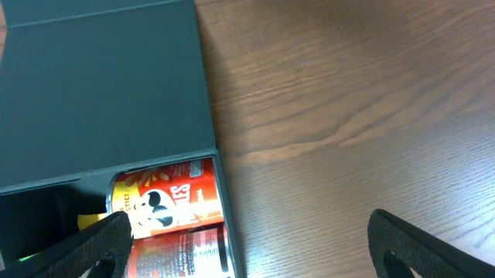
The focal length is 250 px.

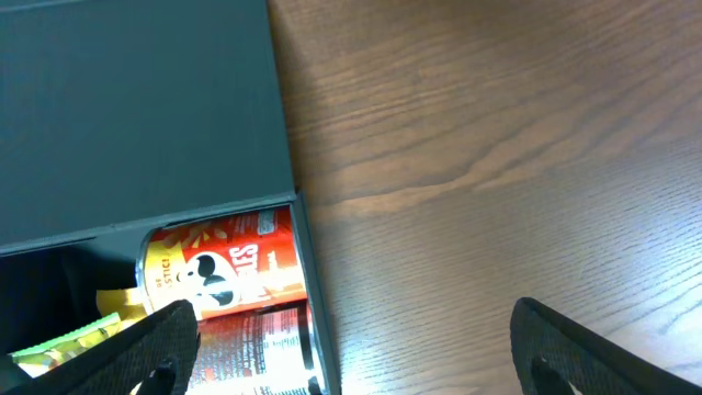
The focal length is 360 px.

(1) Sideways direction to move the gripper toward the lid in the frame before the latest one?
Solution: left
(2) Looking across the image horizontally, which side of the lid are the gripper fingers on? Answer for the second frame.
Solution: right
